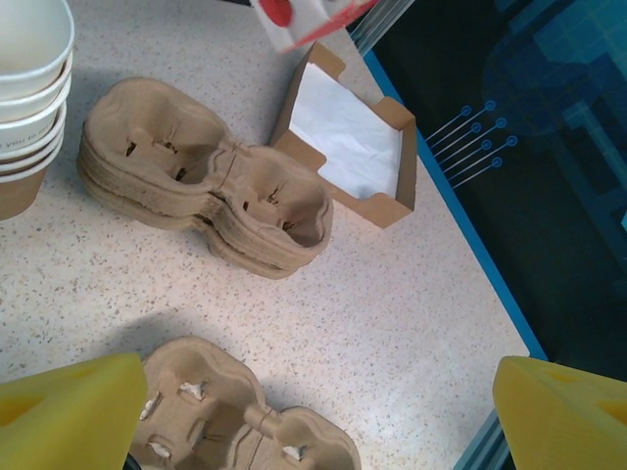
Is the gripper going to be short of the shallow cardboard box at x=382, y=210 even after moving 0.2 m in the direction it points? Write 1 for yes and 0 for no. 1
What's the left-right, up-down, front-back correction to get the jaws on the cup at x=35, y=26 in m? left by 0.139 m; up by 0.079 m; forward by 0.140 m
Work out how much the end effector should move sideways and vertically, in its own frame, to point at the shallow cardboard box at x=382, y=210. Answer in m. right by 0.085 m; down by 0.133 m
